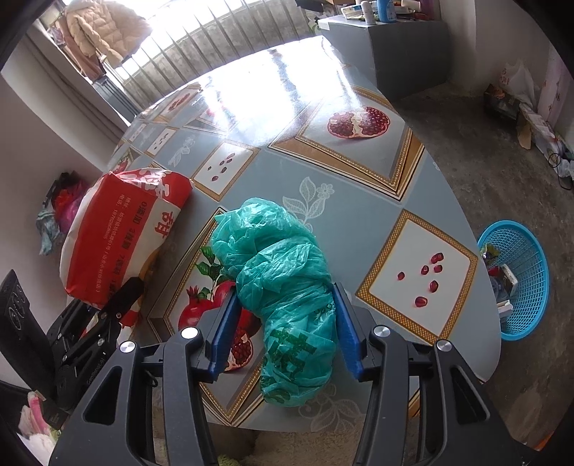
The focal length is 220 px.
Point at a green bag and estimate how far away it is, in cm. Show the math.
Location: (287, 286)
Edge pixels: (249, 310), (331, 282)
Span in the image = sqrt((331 - 249)**2 + (310 - 282)**2) = 87 px
Physical span ~ 4.3 cm
Distance = focal length * physical span / span in the image = 220 * 4.3 / 87 = 10.9 cm
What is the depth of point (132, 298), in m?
0.152
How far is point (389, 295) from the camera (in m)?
0.119
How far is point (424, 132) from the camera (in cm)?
68.4
